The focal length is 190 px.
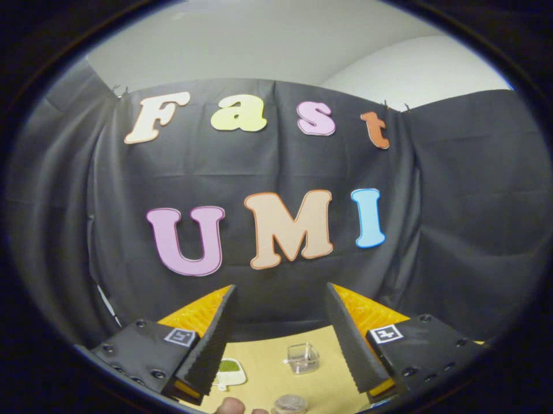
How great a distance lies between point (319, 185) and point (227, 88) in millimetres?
669

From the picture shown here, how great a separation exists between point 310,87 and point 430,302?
4.994 feet

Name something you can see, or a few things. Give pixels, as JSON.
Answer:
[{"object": "counter", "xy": [270, 368]}]

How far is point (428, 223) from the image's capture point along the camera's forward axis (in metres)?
0.80

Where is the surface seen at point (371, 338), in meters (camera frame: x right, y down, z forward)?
(0.042, 0.068, 0.056)

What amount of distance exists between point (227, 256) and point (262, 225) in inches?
6.65

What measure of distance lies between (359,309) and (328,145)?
31.75 inches

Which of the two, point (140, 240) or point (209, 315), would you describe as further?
point (140, 240)

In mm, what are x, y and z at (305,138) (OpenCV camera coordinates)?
(116, -331, 744)

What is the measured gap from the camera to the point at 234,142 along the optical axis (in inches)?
25.97

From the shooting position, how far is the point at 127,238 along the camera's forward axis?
505mm

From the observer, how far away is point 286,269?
0.63 meters

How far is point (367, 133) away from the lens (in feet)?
2.87

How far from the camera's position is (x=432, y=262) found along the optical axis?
2.360 feet

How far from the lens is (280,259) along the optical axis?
63.3 centimetres

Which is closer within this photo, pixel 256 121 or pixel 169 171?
pixel 169 171

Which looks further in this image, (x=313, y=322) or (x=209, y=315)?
(x=313, y=322)

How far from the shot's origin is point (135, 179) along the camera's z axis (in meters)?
0.54
